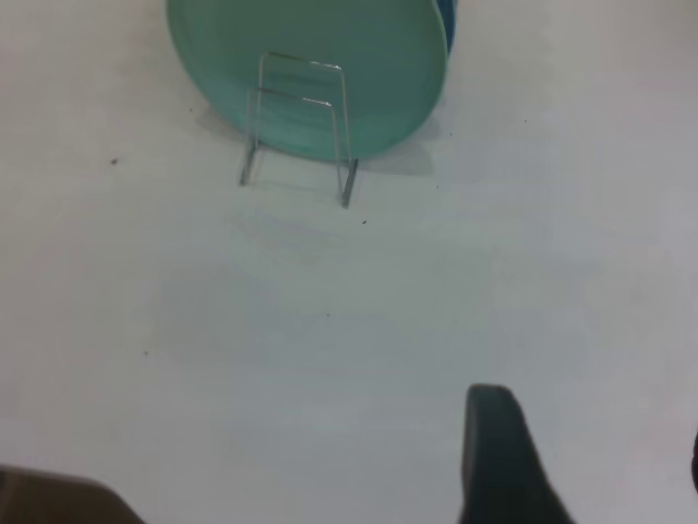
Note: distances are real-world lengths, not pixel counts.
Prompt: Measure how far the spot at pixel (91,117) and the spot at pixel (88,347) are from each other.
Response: 21.0 centimetres.

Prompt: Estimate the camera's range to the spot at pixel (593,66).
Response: 61.4 centimetres.

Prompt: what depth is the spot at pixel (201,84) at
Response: 51.7 centimetres.

